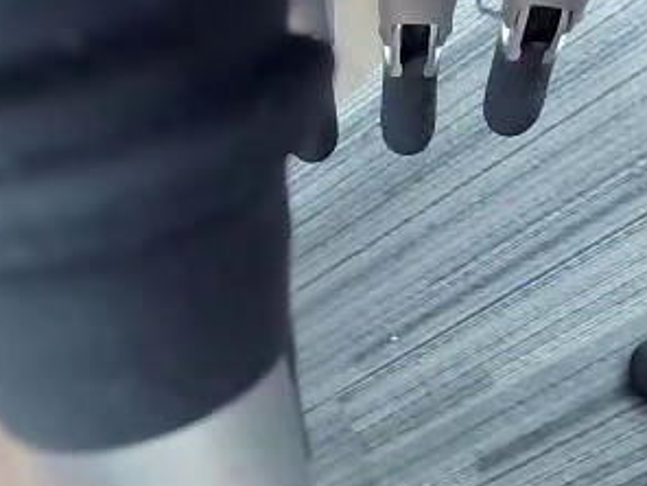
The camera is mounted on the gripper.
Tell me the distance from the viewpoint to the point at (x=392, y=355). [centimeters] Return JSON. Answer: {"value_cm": 63.2}
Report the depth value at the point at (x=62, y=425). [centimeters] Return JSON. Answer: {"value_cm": 5.3}
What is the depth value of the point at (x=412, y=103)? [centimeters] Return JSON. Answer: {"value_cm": 17.2}
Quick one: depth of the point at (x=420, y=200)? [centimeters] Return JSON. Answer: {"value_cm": 65.8}
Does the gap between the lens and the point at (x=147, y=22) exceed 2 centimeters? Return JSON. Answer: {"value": true}
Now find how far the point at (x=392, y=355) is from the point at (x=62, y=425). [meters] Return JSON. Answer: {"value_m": 0.593}
